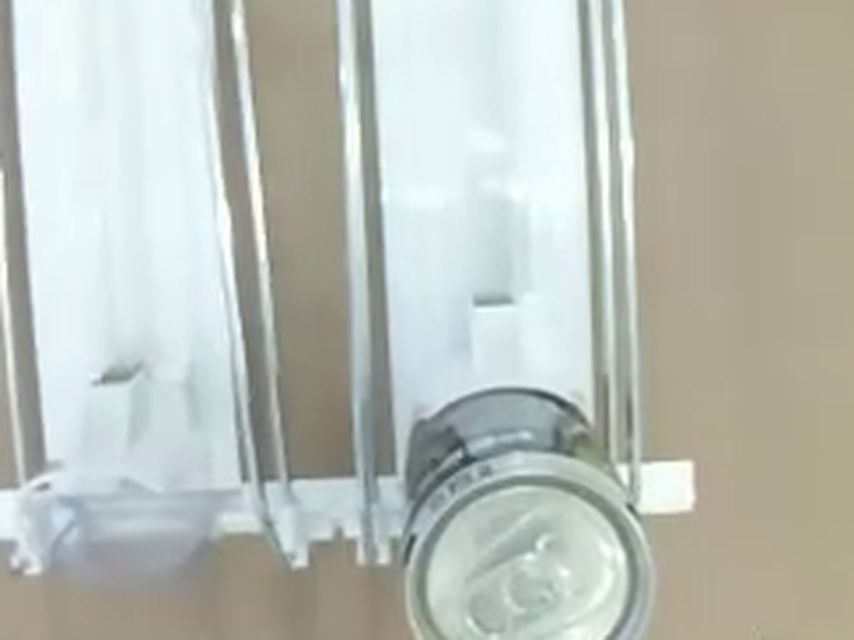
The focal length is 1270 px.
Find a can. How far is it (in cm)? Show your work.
Position in the image: (526, 536)
Endpoints: (407, 545), (645, 545)
Span in the image = 645 - 407 = 238 px
Actual span ≈ 5.2 cm
Distance from the camera = focal length × actual span / span in the image = 1270 × 5.2 / 238 = 27.7 cm
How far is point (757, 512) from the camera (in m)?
0.418
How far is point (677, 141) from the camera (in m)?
0.401
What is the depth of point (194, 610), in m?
0.433
